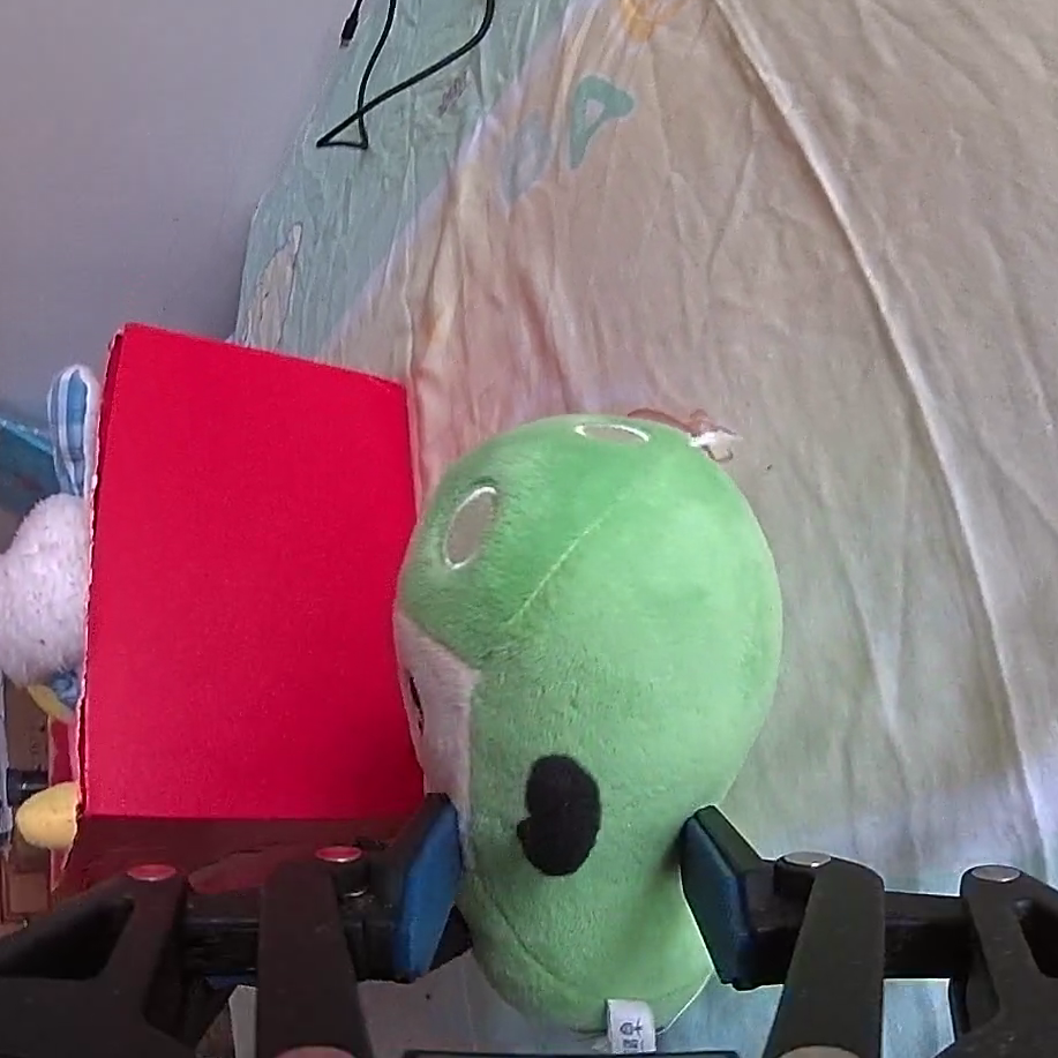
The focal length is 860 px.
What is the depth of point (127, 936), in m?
0.07
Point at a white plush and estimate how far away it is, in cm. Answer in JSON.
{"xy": [37, 588], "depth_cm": 24.9}
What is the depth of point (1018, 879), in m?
0.09
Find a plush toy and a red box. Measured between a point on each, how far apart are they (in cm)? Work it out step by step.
Plush toy: at (608, 646), depth ≈ 12.3 cm
Red box: at (250, 577), depth ≈ 28.7 cm
Difference in the image plane ≈ 11.9 cm
Depth difference = 28.7 − 12.3 = 16.4 cm
Distance = √(difference in the image plane² + depth difference²) = √(11.9² + 16.4²) = 20.3 cm
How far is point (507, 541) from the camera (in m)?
0.13
